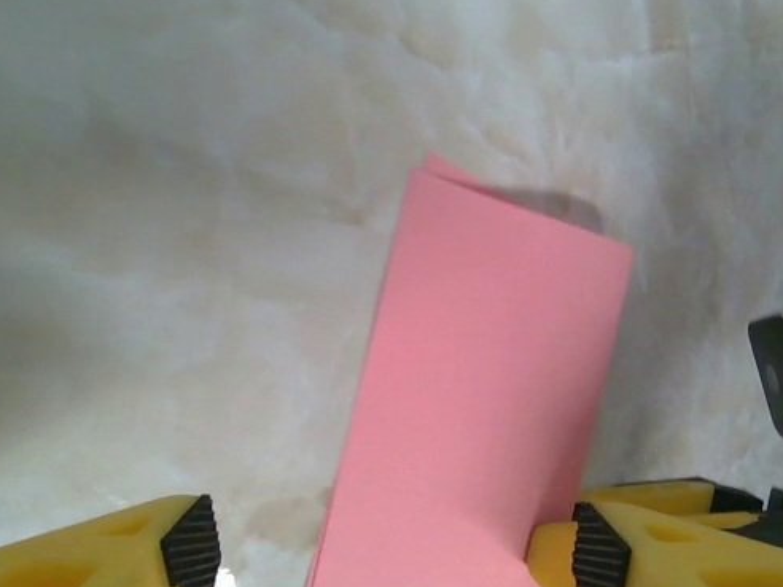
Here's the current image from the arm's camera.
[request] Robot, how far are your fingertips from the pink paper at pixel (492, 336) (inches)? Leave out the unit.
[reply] 3.9
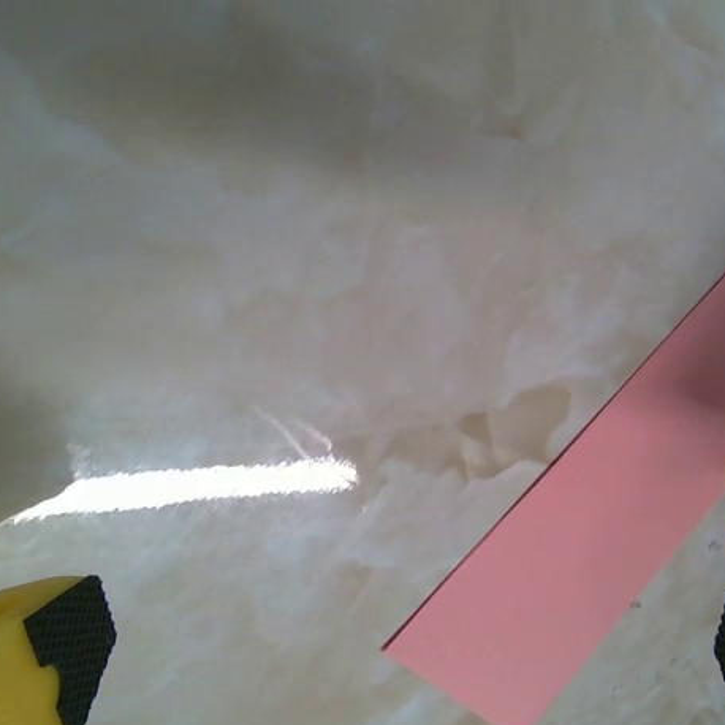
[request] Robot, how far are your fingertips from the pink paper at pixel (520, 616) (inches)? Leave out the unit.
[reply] 4.9
